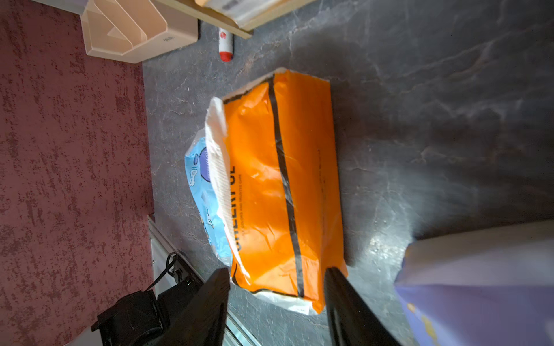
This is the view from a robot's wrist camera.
Relative to the end effector, the light blue pack at column 197, row 167 falls on the left.
The vertical component of the orange pack at column 270, row 135's offset from the gripper axis, in the wrist image, is 5 cm up.
Looking through the camera, the orange pack at column 270, row 135 is about 12 cm away.
The fingertips would come level with the light blue pack at column 197, row 167 after a forward move of 16 cm.
